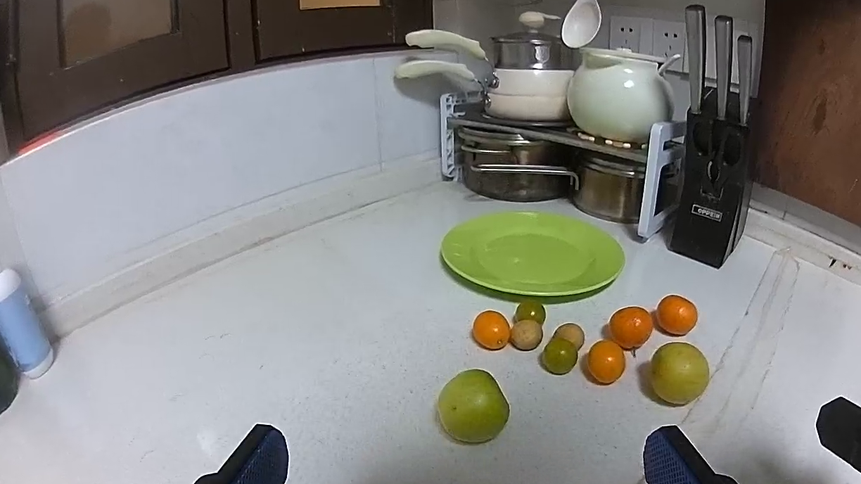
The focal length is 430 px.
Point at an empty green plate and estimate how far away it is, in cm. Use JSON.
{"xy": [533, 253], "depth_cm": 53.0}
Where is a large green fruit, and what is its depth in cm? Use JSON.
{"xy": [472, 405], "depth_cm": 27.7}
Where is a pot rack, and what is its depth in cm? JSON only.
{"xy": [544, 137], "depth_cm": 59.9}
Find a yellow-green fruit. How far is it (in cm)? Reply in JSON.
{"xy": [679, 373], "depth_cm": 30.0}
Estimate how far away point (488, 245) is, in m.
0.551
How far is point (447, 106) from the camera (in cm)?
70.6
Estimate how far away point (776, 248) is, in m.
0.569
